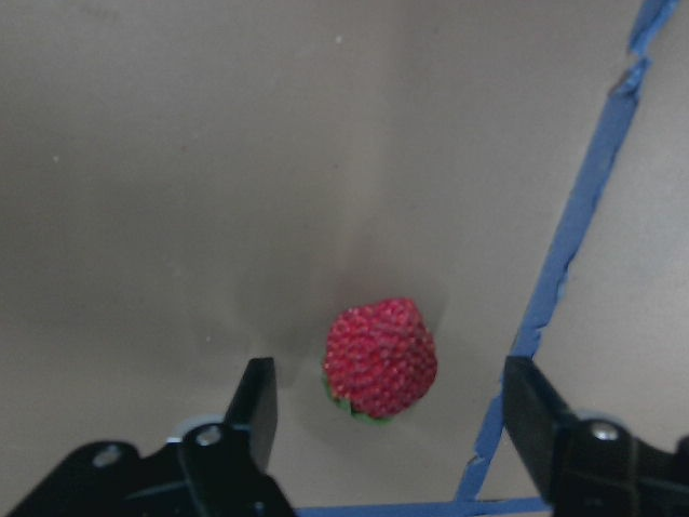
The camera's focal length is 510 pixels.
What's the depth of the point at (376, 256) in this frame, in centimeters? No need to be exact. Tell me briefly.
From the lens, the point at (376, 256) is about 14 cm away.

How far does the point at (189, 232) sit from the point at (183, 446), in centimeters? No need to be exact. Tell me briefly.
The estimated distance from the point at (189, 232) to the point at (183, 446) is 5 cm.

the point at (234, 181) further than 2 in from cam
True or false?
True

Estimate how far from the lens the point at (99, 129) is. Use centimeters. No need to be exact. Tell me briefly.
The estimated depth of the point at (99, 129) from the camera is 12 cm.

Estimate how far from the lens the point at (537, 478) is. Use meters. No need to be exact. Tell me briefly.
The camera sees the point at (537, 478) at a depth of 0.12 m.

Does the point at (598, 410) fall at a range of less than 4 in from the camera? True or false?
False

